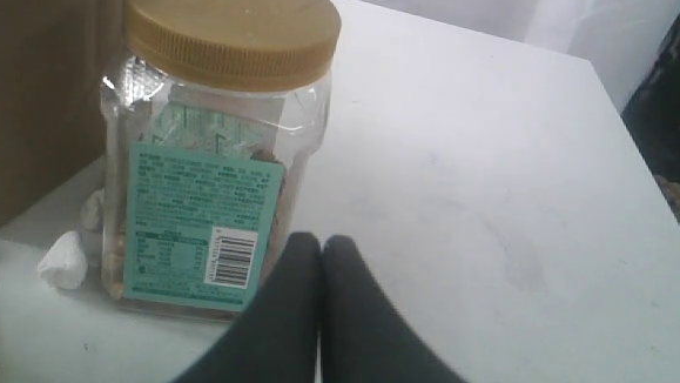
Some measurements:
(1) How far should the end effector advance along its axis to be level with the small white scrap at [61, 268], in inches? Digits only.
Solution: 5.8
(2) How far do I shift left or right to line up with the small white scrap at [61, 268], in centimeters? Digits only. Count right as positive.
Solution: -12.8
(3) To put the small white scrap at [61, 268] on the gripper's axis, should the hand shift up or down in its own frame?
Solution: down
